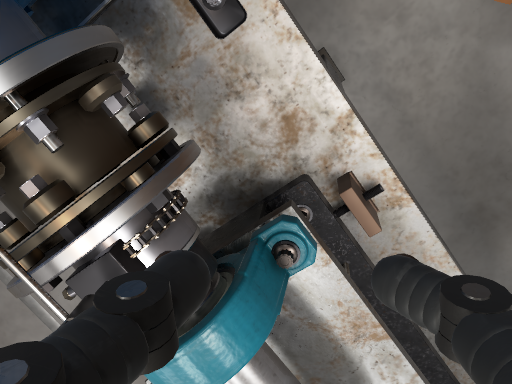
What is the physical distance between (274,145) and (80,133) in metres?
0.373

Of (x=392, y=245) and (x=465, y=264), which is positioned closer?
(x=392, y=245)

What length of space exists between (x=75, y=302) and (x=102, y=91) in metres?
1.635

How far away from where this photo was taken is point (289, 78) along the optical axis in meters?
0.708

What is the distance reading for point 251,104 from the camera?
732mm

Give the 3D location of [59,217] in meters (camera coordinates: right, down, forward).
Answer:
(-0.179, 0.023, 0.399)

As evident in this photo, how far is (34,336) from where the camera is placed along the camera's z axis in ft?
6.384

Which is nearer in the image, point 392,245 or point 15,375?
point 15,375

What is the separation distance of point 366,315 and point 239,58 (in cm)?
44.4

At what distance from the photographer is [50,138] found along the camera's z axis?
39.7cm

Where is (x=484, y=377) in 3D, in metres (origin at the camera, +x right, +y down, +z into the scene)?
(0.047, 0.038, 0.090)

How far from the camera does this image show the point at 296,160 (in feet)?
2.488

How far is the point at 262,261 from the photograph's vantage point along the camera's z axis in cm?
55.9

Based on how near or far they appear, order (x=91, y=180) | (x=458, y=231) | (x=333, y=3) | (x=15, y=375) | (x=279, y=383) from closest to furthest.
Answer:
(x=15, y=375), (x=91, y=180), (x=279, y=383), (x=333, y=3), (x=458, y=231)

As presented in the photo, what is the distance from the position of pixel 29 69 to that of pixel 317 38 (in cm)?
109.7

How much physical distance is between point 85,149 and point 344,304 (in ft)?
1.370

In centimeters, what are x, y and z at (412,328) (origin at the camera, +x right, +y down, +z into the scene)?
(29.0, 25.3, 81.2)

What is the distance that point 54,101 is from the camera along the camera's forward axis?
39.8 centimetres

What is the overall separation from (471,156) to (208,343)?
1.230m

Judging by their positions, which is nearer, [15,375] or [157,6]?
[15,375]

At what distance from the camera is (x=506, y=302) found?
102 mm

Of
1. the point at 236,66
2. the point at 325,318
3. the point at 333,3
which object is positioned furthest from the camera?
the point at 333,3

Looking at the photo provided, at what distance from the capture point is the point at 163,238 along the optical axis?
1.580 feet
